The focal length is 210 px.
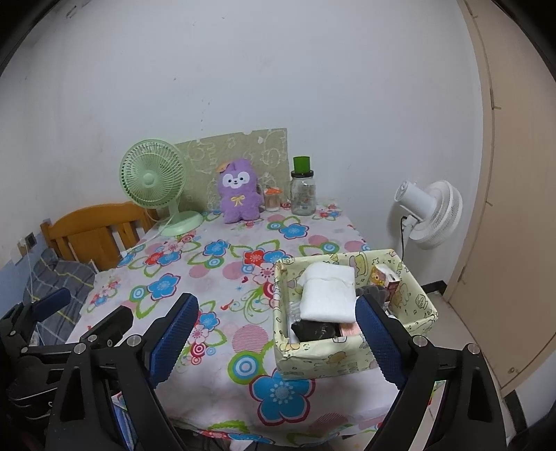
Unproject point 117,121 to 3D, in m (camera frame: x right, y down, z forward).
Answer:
(-0.647, -0.473, 0.595)

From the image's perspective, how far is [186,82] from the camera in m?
0.569

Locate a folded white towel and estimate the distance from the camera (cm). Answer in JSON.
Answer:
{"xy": [328, 295], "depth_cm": 24.7}

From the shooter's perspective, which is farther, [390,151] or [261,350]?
[390,151]

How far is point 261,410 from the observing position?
20.4cm

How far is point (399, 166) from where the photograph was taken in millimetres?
759

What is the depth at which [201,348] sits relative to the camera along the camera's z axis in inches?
11.63

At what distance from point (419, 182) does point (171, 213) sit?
3.399 ft

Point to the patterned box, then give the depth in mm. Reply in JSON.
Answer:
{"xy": [348, 361], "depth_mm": 204}

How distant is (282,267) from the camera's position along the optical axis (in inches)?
12.57

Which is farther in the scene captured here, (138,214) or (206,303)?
(138,214)

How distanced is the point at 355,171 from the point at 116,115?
1.007 meters

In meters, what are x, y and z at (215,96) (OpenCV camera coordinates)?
(-0.213, -0.496, 0.612)

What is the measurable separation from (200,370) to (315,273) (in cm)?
22.3

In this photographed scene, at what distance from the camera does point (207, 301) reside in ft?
1.280

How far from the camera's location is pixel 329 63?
563mm

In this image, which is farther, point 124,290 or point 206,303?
point 124,290

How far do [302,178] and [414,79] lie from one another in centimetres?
69.0

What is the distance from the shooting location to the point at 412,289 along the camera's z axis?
0.246 meters

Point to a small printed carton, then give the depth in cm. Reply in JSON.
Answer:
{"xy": [384, 281], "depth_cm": 28.7}
